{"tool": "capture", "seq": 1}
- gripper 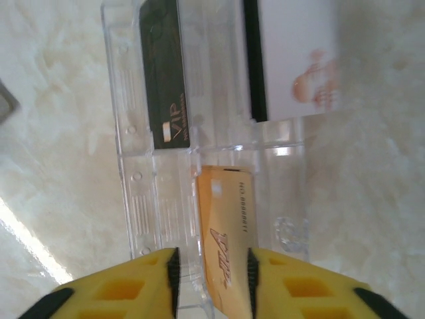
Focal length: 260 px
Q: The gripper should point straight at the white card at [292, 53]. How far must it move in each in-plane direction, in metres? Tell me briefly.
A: 0.035 m right and 0.066 m up in the gripper's frame.
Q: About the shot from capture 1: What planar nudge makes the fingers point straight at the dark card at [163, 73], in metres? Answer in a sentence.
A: That's 0.029 m left and 0.053 m up.
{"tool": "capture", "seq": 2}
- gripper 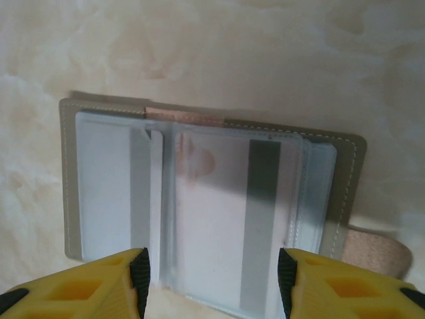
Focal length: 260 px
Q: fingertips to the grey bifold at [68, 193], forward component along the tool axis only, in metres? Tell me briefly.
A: 0.075 m in the pointing direction.
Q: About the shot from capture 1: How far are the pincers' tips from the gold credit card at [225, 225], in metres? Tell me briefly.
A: 0.045 m away.
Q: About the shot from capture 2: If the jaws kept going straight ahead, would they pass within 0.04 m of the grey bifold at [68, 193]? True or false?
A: False.
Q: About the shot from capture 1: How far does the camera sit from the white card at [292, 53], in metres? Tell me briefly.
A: 0.115 m from the camera.
